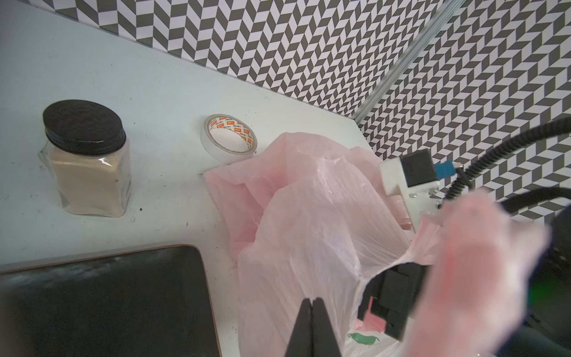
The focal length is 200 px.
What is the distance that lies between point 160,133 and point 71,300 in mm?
220

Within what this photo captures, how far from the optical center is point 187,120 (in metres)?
0.35

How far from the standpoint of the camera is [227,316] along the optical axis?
0.23m

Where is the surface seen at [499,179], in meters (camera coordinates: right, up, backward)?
(0.530, 0.038, -0.542)

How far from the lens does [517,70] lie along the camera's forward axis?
1.650ft

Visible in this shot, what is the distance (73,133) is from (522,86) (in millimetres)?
823

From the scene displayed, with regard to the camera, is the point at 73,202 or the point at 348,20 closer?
the point at 73,202

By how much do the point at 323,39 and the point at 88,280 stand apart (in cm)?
61.7

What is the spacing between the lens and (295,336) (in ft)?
0.22

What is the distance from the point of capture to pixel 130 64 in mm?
337

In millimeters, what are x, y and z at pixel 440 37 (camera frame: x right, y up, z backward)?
(418, 449, -614)

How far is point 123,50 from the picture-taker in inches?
13.64

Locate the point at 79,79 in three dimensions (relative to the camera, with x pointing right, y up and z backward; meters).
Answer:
(-0.314, 0.148, -0.280)

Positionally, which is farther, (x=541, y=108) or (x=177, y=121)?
(x=541, y=108)

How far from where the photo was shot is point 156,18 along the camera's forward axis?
1.219ft

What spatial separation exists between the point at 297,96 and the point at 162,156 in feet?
1.50

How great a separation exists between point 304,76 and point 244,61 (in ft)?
0.59

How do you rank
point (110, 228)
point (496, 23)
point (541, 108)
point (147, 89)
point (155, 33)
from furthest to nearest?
point (496, 23)
point (541, 108)
point (155, 33)
point (147, 89)
point (110, 228)

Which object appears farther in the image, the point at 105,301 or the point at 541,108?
the point at 541,108

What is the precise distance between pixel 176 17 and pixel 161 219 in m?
0.38

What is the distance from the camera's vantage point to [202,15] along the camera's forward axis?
39.2 cm

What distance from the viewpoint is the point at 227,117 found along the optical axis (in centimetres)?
36.7

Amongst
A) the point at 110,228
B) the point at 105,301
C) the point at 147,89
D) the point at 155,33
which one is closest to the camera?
the point at 105,301
